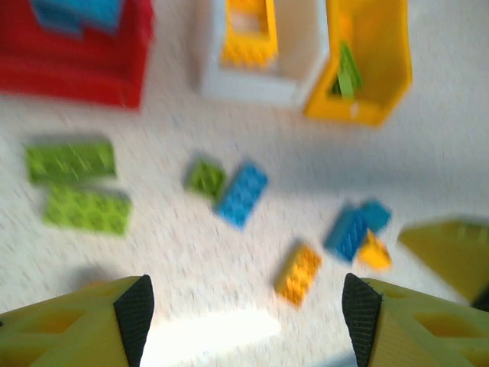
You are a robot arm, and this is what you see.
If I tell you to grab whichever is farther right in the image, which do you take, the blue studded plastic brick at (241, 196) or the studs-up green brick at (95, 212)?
The blue studded plastic brick.

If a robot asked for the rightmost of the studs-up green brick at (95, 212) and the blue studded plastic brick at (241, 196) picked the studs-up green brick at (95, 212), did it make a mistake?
Yes.

